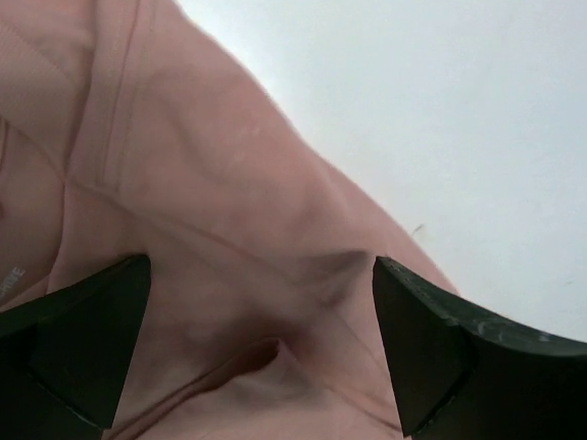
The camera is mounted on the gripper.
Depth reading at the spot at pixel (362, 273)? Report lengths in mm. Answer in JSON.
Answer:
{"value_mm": 178}
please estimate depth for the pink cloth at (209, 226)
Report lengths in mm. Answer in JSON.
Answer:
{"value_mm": 147}
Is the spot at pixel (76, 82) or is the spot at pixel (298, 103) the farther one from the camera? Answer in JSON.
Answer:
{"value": "spot at pixel (298, 103)"}
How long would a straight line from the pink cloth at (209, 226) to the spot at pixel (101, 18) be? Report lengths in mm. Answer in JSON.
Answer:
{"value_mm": 76}
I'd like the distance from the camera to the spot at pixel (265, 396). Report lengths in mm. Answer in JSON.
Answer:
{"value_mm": 180}
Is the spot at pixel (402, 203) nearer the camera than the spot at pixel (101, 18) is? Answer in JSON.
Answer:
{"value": false}
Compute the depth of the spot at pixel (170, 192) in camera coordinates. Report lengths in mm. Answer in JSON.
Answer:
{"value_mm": 138}
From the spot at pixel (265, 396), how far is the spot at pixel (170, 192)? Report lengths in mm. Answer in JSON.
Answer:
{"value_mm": 103}
